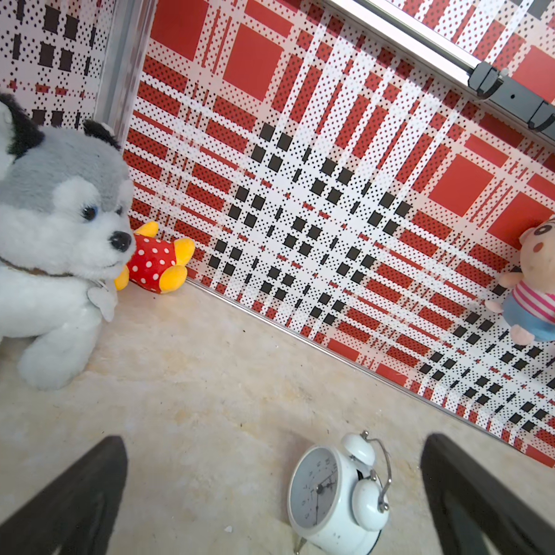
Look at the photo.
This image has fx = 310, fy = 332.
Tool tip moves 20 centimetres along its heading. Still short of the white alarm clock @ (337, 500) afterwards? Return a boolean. False
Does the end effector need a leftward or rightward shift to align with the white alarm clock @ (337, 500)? That's right.
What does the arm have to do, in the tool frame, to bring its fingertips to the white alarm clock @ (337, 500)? It's 5.4 centimetres right, 18.7 centimetres down and 9.0 centimetres forward.
